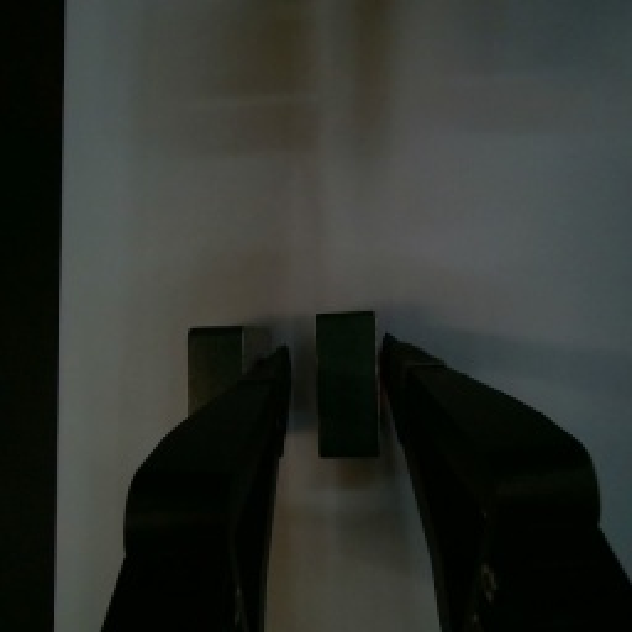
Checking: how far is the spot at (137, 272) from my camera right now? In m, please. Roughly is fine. 0.18 metres
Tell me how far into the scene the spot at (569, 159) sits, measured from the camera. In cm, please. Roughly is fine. 15 centimetres
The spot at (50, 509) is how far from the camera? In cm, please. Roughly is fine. 18 centimetres
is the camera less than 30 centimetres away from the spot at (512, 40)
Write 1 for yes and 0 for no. 1
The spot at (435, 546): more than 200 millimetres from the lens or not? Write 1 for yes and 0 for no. 0
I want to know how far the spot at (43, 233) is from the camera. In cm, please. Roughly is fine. 18 centimetres
